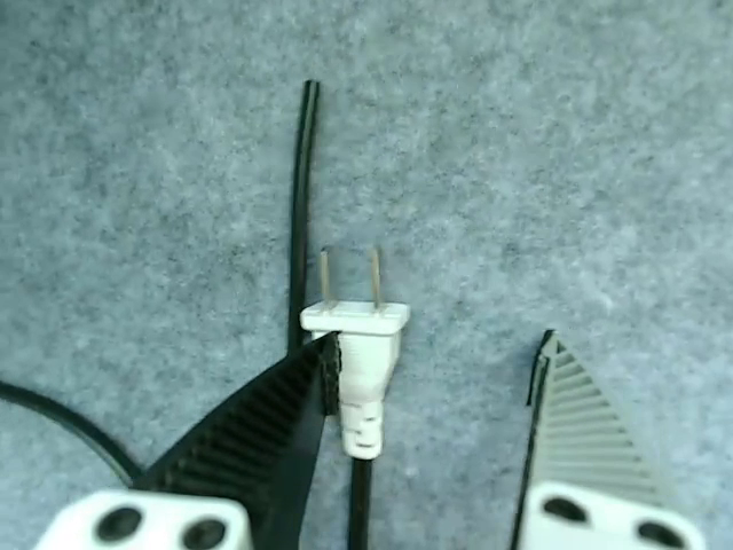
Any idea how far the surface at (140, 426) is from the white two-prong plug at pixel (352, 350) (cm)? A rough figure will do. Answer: 5
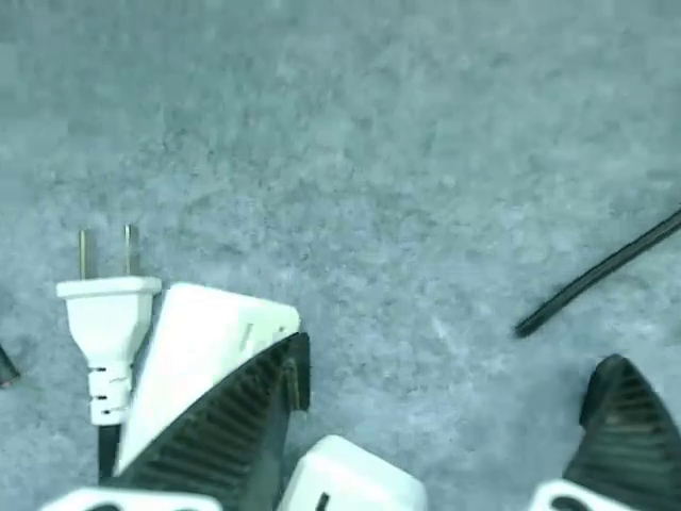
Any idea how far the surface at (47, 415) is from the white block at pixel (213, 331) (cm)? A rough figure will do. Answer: 6
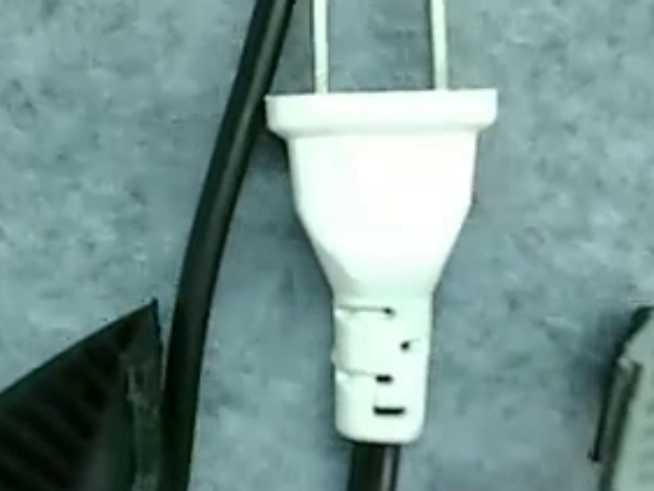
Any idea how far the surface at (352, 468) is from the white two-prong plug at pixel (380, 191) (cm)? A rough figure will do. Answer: 4
